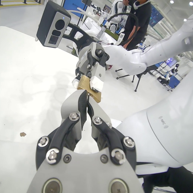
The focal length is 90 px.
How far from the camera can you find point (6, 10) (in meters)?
1.703

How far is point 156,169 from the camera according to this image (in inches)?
11.67

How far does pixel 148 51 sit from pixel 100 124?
0.482m

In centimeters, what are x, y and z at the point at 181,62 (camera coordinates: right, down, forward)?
(447.1, -179.9, 465.8)

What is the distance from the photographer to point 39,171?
0.159 ft

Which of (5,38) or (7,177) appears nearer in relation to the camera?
(7,177)

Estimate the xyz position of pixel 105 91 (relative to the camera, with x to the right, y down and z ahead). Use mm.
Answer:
(183, -101, 1782)

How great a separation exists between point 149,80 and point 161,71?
1609 mm

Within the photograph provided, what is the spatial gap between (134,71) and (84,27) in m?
0.327

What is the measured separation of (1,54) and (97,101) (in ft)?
1.505

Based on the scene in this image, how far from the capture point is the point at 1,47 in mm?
317

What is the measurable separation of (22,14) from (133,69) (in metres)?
3.417

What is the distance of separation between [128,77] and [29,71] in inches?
122.44

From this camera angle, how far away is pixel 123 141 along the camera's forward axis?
74 mm

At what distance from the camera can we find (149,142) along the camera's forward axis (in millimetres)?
288

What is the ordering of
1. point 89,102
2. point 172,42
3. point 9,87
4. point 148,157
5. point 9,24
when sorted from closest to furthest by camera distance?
point 89,102 < point 9,87 < point 148,157 < point 172,42 < point 9,24

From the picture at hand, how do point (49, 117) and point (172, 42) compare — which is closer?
point (49, 117)

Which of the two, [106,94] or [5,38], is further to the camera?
[106,94]

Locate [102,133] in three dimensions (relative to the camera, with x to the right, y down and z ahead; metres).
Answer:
(0.006, 0.033, 0.078)

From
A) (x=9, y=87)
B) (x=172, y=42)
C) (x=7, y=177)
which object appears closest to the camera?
(x=7, y=177)

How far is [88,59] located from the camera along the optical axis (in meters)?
0.160

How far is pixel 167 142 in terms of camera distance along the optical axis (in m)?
0.253

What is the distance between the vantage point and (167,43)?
1.222 ft
